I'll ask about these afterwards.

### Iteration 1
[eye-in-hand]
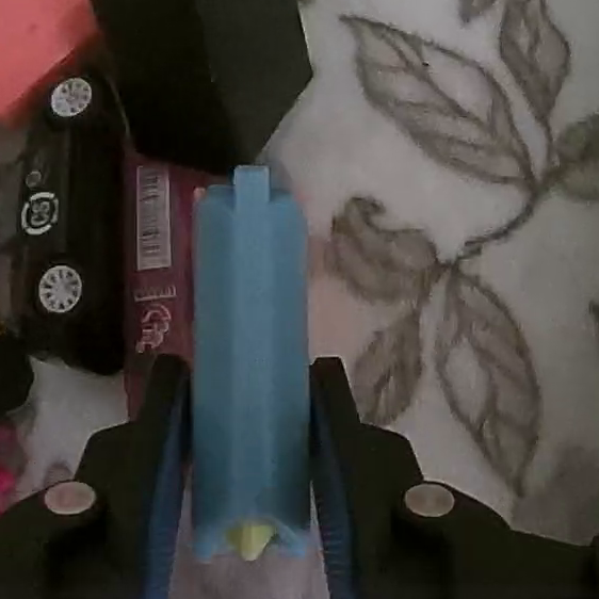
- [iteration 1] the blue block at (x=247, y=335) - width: 2.0 centimeters.

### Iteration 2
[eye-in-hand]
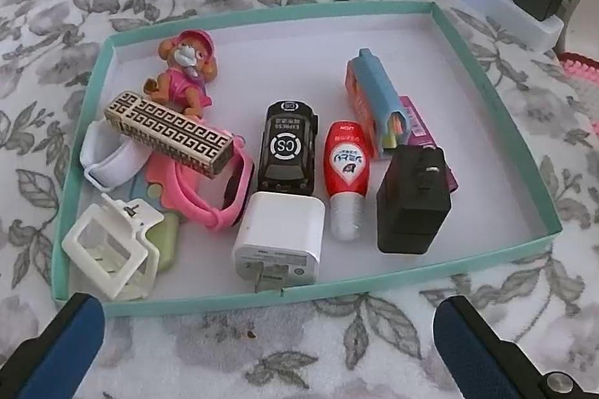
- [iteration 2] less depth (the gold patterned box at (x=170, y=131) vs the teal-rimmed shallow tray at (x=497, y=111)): The gold patterned box.
